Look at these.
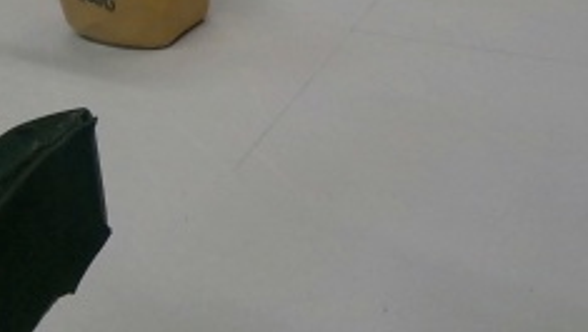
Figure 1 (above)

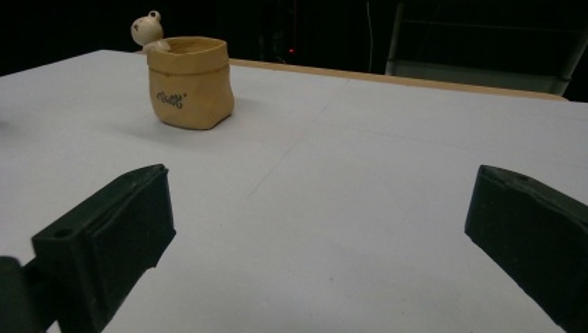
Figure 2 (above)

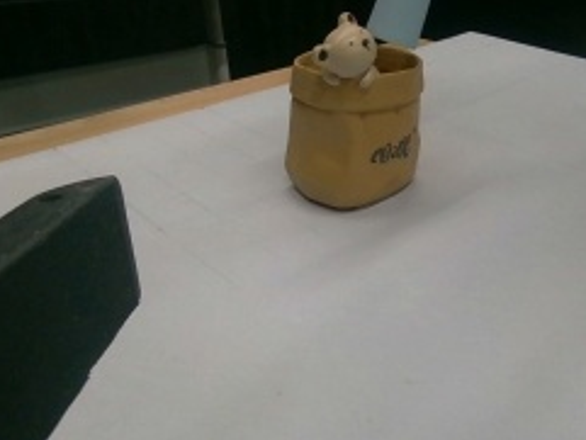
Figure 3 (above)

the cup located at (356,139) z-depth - 286 mm
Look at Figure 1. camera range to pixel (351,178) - 213 mm
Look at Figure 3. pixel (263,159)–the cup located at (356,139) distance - 109 mm
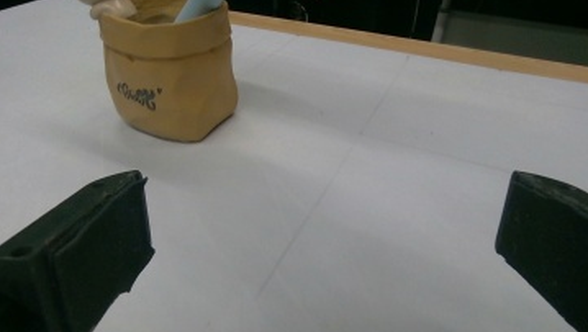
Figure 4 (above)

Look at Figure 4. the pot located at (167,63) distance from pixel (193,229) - 95 mm
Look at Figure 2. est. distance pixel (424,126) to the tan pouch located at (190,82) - 235 mm
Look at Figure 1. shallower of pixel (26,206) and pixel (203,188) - pixel (26,206)
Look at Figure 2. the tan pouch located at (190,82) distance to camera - 278 mm
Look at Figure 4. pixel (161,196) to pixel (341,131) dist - 124 mm
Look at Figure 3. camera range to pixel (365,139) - 287 mm
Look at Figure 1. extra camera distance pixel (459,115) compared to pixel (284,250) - 52 mm
